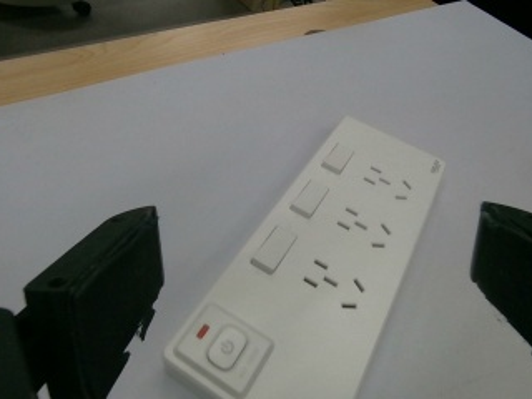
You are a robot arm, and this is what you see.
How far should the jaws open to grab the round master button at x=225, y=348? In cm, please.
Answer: approximately 1.2 cm
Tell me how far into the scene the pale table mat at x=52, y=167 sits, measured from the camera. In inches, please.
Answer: approximately 9.7 in
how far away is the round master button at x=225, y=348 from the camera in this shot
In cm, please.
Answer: approximately 16.5 cm
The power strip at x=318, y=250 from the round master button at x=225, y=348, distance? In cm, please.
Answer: approximately 7.3 cm
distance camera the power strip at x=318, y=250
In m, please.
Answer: approximately 0.205 m
